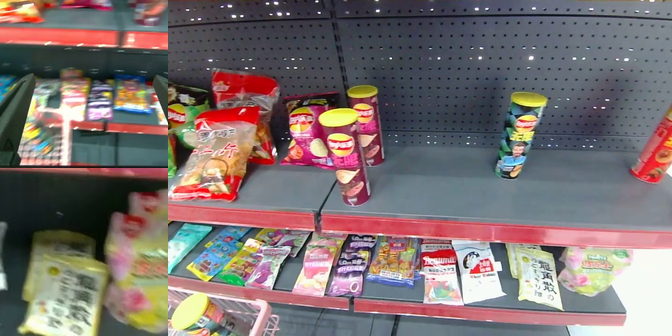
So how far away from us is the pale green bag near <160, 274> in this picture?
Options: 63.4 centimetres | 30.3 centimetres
63.4 centimetres
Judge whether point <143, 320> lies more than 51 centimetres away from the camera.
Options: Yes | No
Yes
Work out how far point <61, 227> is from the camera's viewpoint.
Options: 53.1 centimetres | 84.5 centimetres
84.5 centimetres
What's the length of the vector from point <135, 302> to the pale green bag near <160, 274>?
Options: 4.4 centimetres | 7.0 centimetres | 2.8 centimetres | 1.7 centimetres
7.0 centimetres
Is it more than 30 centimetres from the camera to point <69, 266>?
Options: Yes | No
Yes
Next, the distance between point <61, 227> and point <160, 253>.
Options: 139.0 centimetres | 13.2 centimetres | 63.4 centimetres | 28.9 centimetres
28.9 centimetres
